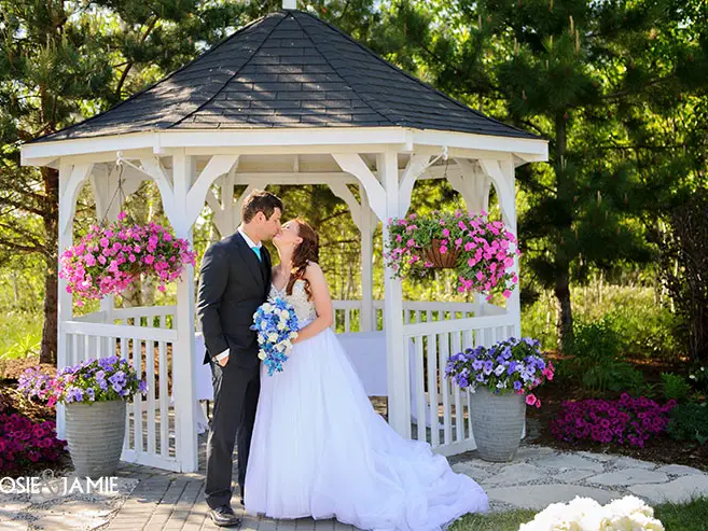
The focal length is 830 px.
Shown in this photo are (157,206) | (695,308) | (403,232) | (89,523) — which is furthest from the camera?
(157,206)

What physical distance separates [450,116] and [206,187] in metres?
2.08

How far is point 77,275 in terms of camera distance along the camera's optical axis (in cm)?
561

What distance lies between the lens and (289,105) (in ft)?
20.6

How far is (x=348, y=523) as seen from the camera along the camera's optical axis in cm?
482

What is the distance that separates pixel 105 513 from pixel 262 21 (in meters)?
4.58

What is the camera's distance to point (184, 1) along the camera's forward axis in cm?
906

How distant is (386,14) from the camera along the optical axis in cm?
1044

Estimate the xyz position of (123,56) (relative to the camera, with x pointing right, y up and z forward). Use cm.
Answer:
(-268, 243, 962)

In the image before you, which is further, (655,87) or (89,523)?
(655,87)

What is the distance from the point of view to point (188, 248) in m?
5.92

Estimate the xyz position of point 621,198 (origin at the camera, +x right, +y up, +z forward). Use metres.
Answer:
(2.88, 0.72, 8.97)

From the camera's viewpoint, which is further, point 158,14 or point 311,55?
point 158,14

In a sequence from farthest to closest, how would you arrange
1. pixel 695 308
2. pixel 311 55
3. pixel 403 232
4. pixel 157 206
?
pixel 157 206 > pixel 695 308 > pixel 311 55 > pixel 403 232

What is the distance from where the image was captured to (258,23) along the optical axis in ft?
24.9

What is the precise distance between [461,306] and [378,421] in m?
3.36

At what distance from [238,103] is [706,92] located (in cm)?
699

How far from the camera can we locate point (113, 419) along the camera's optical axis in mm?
5815

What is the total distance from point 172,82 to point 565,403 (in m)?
4.36

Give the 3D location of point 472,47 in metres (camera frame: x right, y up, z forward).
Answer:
(1.35, 2.48, 9.49)

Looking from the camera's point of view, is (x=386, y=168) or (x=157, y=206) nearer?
(x=386, y=168)

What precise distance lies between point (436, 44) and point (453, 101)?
8.78 ft

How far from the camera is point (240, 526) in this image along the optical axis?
15.8 ft
